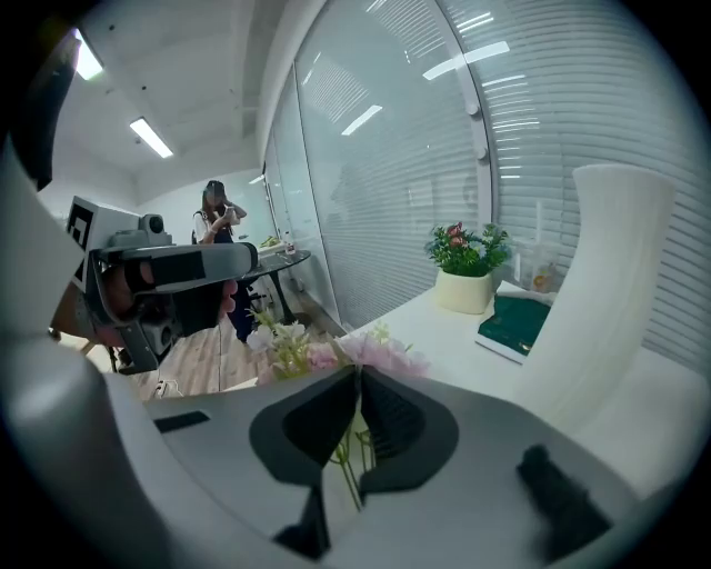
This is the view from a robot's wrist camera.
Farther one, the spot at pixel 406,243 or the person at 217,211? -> the person at 217,211
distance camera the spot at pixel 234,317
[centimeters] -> about 140.6 cm
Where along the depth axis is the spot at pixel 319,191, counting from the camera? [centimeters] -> about 104.1 cm
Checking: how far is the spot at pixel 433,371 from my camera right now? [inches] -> about 8.6 in
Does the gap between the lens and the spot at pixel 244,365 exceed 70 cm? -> yes
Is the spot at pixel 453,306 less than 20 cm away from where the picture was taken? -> no
